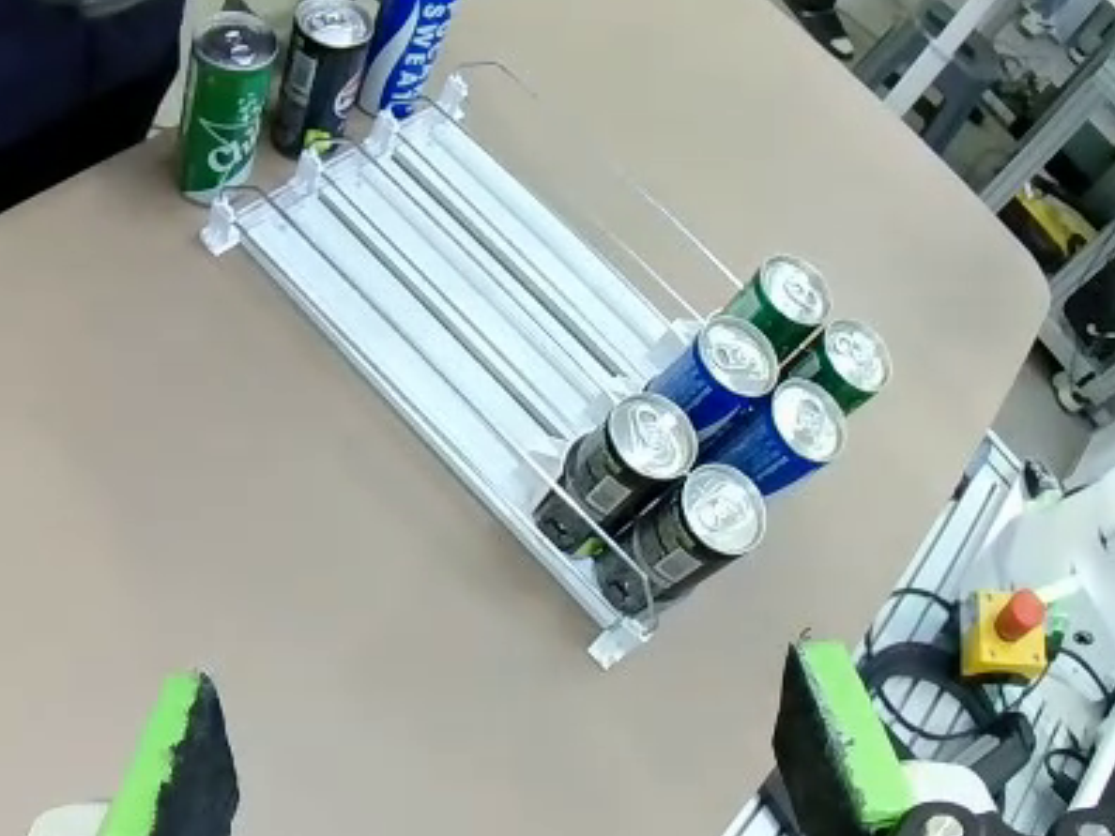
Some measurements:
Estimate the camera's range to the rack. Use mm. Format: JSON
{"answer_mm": 695}
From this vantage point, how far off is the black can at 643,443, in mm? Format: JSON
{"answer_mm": 528}
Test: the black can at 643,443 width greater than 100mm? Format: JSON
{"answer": false}
